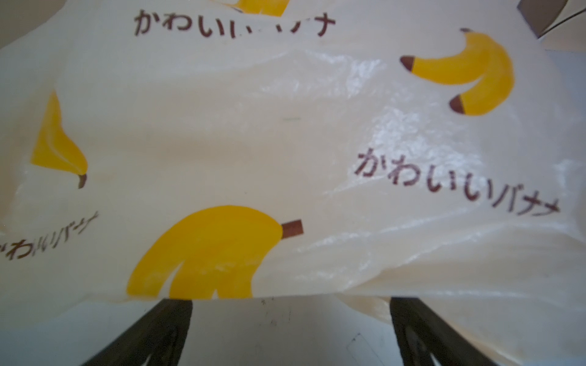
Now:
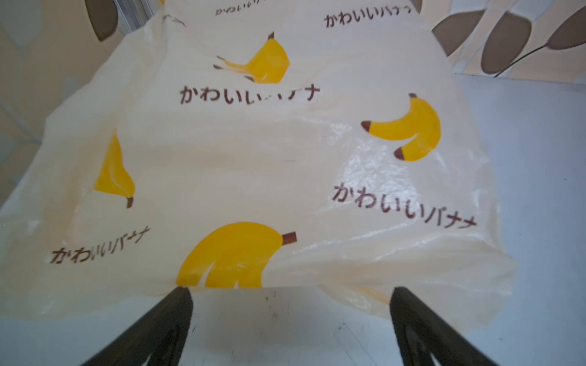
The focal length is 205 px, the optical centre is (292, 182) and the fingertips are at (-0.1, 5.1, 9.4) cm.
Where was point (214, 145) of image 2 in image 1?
[183, 96]
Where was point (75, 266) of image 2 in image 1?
[12, 263]
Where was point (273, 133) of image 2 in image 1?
[269, 77]
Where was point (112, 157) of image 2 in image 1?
[50, 118]
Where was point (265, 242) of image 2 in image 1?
[258, 235]
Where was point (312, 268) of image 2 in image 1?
[327, 273]
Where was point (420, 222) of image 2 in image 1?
[485, 207]
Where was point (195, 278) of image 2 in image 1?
[154, 285]
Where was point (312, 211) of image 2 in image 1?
[325, 191]
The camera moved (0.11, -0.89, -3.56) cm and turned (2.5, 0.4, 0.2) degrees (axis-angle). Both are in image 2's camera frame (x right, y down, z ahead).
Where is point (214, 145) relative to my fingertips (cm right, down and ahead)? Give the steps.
Match in image 1: (183, 96)
Lens distortion: small
With the camera's turn undone = (183, 96) rotated by (-2.5, -0.4, -0.2) degrees = (183, 106)
Parallax in y = 106 - 145 = -39 px
Pixels from centre = 106 - 182 = -76 px
Depth = (focal length × move down - pixels from centre × move ahead) / parallax = (205 × (-0.89) - (-76) × (-3.56)) / (-39) = (-182.45 - 270.56) / (-39) = -453.01 / (-39) = 11.6 cm
Right of the camera = (x - centre x) × depth / focal length = (214 - 292) × 11.6 / 205 = -4.4 cm
Down from the camera = (y - centre y) × depth / focal length = (145 - 182) × 11.6 / 205 = -2.1 cm
From the fingertips = (right, down, depth) - fingertips = (-4.4, -2.1, 11.6) - (-0.1, 5.1, 9.4) = (-4.3, -7.2, 2.2) cm
If I closed now, would that point be between the fingertips? no
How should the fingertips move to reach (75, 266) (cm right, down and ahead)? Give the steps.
Match in image 1: (12, 263)
Lens distortion: small
With the camera's turn undone = (12, 263) rotated by (-2.5, -0.4, -0.2) degrees = (3, 275)
Parallax in x = 3 - 75 = -72 px
Pixels from centre = 3 - 292 = -289 px
Depth = (focal length × move right - pixels from centre × move ahead) / parallax = (205 × 0.11 - (-289) × (-3.56)) / (-72) = (22.55 - 1028.84) / (-72) = -1006.29 / (-72) = 14.0 cm
Right of the camera ≈ -14.9 cm
Down from the camera ≈ 5.4 cm
From the fingertips = (right, down, depth) - fingertips = (-14.9, 5.4, 14.0) - (-0.1, 5.1, 9.4) = (-14.8, 0.3, 4.6) cm
If I closed now, would that point be between the fingertips? no
